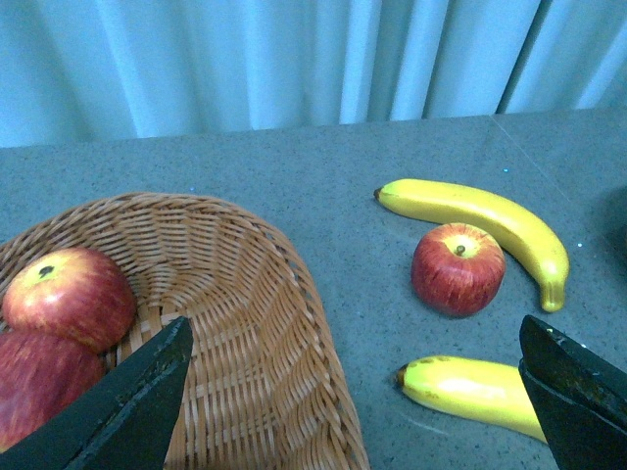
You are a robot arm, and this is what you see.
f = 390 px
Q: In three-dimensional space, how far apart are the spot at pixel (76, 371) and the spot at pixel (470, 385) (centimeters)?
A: 23.4 cm
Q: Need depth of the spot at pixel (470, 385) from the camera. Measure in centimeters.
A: 24.6 cm
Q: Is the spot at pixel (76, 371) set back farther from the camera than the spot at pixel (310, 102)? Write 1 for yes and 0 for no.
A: 0
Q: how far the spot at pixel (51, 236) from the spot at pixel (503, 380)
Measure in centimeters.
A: 32.4 cm
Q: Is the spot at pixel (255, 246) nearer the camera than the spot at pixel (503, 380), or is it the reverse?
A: the spot at pixel (503, 380)
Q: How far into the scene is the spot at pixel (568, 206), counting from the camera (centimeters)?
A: 42.4 cm
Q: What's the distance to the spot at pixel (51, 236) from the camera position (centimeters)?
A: 27.9 cm
